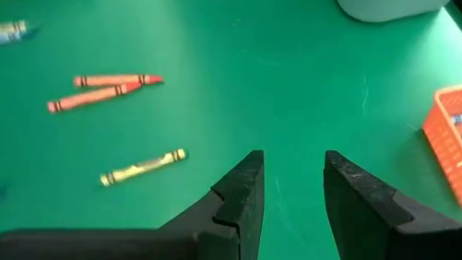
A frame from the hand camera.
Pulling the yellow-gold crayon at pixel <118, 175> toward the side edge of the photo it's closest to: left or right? Left.
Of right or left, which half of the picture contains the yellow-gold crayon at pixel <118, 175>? Left.
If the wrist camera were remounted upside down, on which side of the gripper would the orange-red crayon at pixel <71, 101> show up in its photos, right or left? Right.
